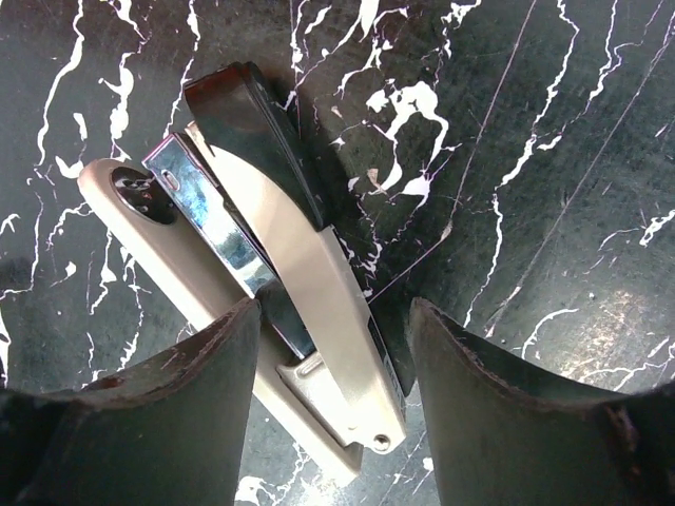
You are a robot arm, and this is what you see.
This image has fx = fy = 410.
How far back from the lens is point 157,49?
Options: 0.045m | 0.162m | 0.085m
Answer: 0.162m
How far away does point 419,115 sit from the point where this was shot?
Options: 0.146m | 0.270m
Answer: 0.146m
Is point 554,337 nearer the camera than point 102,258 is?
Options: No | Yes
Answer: Yes
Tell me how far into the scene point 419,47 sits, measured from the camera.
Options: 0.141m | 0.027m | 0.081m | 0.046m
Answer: 0.141m
